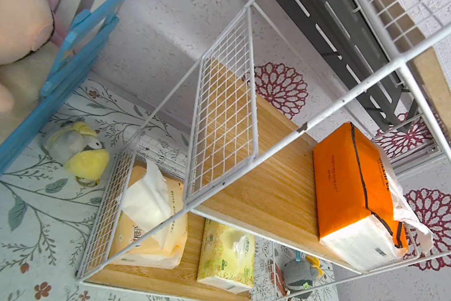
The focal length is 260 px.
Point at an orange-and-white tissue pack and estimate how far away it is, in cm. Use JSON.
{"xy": [365, 213], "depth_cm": 27.4}
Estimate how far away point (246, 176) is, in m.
0.262
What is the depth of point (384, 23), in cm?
13.7
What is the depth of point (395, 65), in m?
0.118
